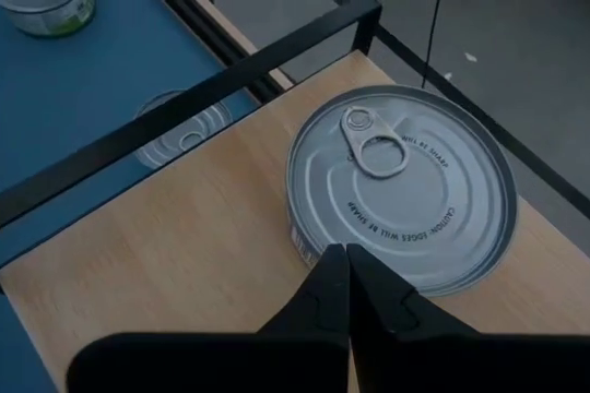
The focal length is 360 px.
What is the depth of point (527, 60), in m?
1.598
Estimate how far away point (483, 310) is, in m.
0.146
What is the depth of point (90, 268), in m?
0.141
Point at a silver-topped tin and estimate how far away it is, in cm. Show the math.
Position in the image: (400, 179)
Edge pixels: (288, 156), (516, 217)
Size in pixels = sqrt((516 - 288)**2 + (217 - 156)**2) = 236 px
Real size ~ 8.4 cm
Distance from the camera = focal length * real size / size in pixels = 360 * 8.4 / 236 = 12.8 cm
